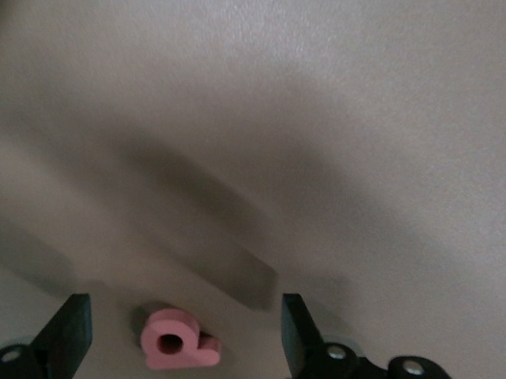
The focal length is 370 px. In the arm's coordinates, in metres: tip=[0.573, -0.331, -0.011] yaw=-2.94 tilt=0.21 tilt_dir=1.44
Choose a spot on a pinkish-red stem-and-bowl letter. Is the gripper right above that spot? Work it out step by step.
Pinkish-red stem-and-bowl letter: pixel (178, 341)
Going straight down, the gripper lands at: (186, 305)
Gap right in the image ~ -0.004 m
Gap up in the image ~ -0.018 m
Image right, in the arm's axes = (cos(yaw), sin(yaw)) = (cos(-2.94), sin(-2.94)) = (-0.980, -0.200)
Image up, in the arm's axes = (-sin(yaw), cos(yaw)) = (0.200, -0.980)
Move = gap right * image right + gap up * image up = -0.004 * (-0.980, -0.200) + (-0.018) * (0.200, -0.980) = (0.000, 0.018) m
Goal = tip + move = (0.573, -0.331) + (0.000, 0.018) = (0.573, -0.313) m
Distance to move = sqrt(0.000**2 + 0.018**2) = 0.018 m
Lined up (within 0.02 m)? 0.018 < 0.02, so yes
